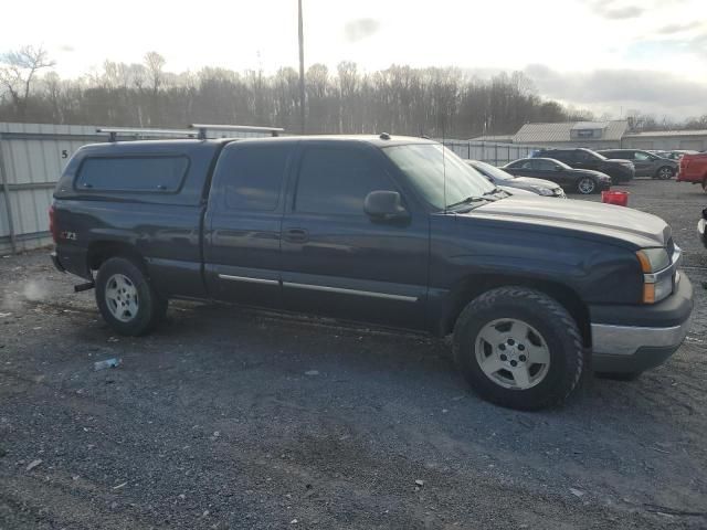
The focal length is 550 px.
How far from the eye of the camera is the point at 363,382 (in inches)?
171

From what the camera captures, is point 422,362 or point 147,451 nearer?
point 147,451

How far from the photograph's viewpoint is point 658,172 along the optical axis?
3027cm

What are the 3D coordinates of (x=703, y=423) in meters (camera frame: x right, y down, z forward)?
(2.32, 1.05, 3.62)

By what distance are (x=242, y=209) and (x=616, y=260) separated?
2938mm

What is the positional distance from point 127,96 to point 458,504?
2439 inches

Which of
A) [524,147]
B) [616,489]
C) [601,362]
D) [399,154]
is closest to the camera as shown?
[616,489]

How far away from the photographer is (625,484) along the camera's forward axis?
3.01 m

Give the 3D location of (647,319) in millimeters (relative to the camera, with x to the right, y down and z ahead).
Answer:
(1850, 344, 3434)

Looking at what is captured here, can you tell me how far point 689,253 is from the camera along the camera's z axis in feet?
29.4

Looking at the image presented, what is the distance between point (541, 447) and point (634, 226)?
1.74 metres

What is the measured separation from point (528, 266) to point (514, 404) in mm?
978

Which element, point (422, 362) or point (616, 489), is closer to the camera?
point (616, 489)

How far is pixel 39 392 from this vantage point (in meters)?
4.30

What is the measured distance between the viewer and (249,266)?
4.73m

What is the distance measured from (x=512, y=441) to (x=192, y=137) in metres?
4.97

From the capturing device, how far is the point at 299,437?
3.54 metres

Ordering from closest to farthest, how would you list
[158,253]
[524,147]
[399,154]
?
1. [399,154]
2. [158,253]
3. [524,147]

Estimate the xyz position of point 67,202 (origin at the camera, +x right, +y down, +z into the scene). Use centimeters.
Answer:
(-298, -65, 570)

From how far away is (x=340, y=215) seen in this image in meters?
4.30

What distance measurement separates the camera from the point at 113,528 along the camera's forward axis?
8.86 feet

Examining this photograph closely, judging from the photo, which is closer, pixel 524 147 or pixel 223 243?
pixel 223 243

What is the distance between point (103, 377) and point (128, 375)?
0.20 meters
